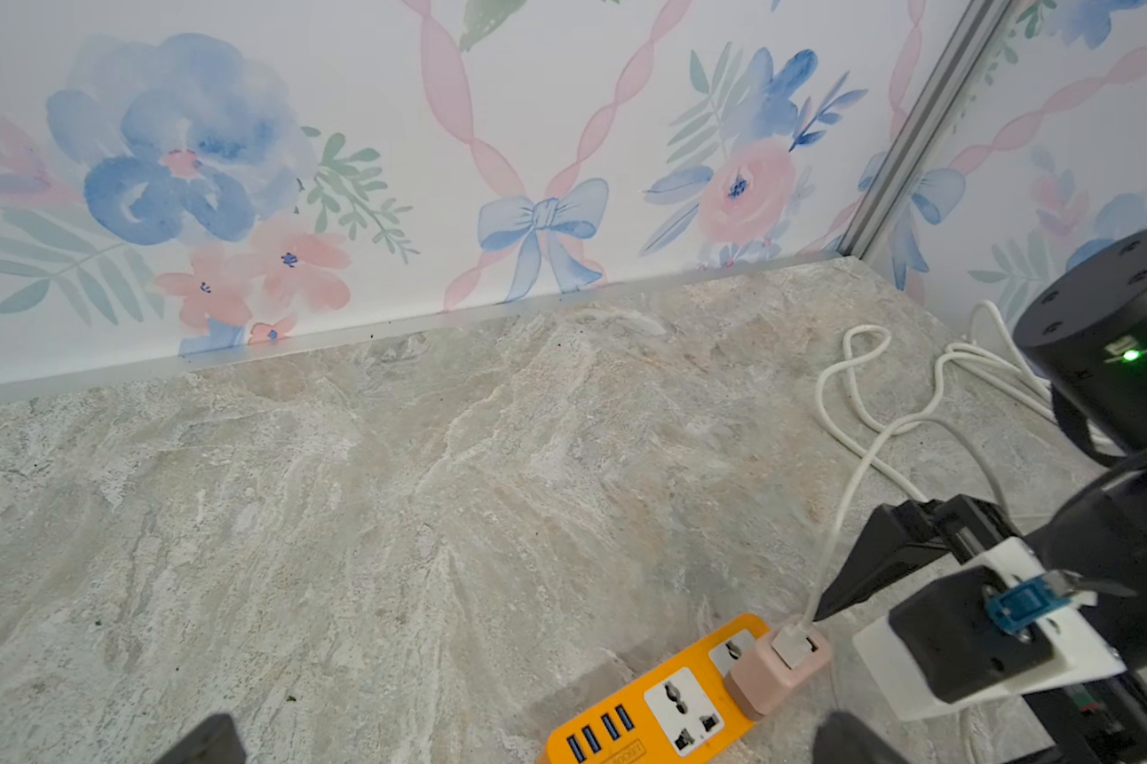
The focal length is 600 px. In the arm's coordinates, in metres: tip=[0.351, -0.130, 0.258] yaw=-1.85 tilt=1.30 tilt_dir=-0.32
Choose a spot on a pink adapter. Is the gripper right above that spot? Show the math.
Pink adapter: pixel (771, 674)
Going straight down, the gripper lands: below the picture
Error right in the picture: about 0.149 m
Error up in the picture: about 0.097 m
Picture right, in the arm's axes = (cos(yaw), sin(yaw)) = (cos(-1.85), sin(-1.85)) = (-0.276, -0.961)
Picture up, in the arm's axes = (-sin(yaw), cos(yaw)) = (0.961, -0.276)
Move = error right * picture right + error up * picture up = 0.149 * (-0.276, -0.961) + 0.097 * (0.961, -0.276) = (0.052, -0.170) m
Target = tip + move = (0.351, -0.130) + (0.052, -0.170) = (0.403, -0.300) m
Distance to move = sqrt(0.052^2 + (-0.170)^2) = 0.178 m
Lined up (within 0.02 m)? 0.178 >= 0.02, so no
